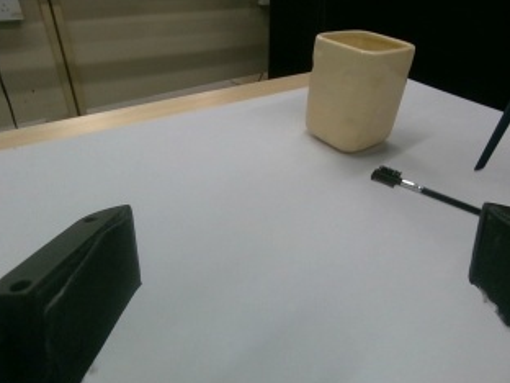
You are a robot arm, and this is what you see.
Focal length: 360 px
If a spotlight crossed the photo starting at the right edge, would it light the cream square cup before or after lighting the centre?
before
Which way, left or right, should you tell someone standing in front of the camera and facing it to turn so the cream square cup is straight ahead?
left
